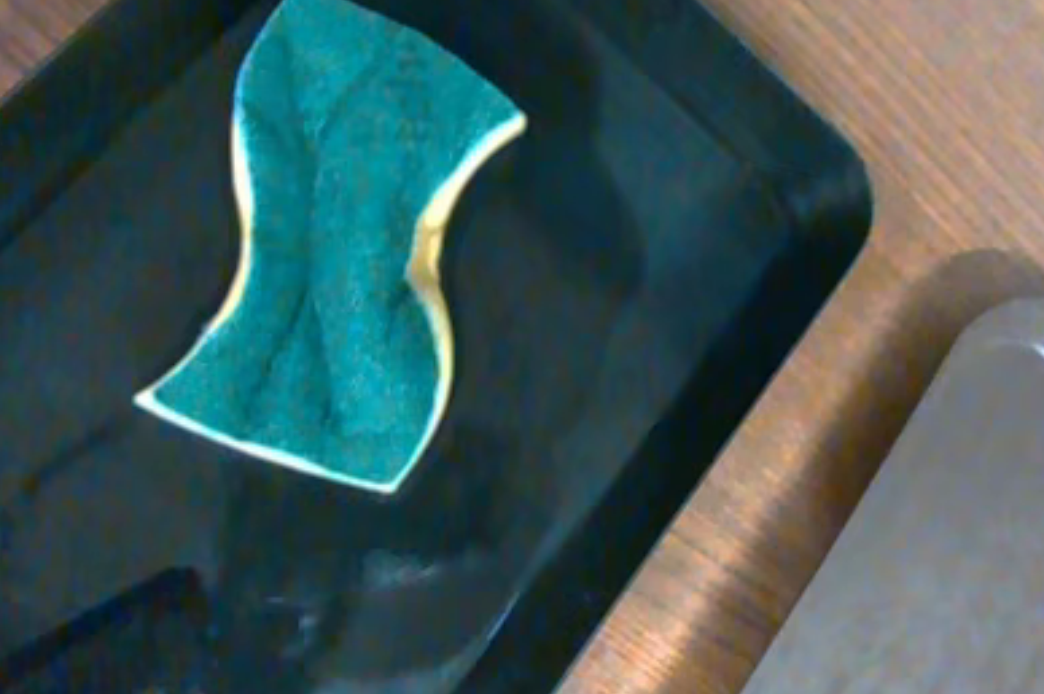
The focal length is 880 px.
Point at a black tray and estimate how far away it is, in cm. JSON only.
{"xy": [663, 221], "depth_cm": 28.4}
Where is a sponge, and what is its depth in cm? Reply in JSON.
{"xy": [310, 380], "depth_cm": 21.8}
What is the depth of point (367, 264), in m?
0.223
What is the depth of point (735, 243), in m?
0.291
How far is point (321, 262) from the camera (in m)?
0.221
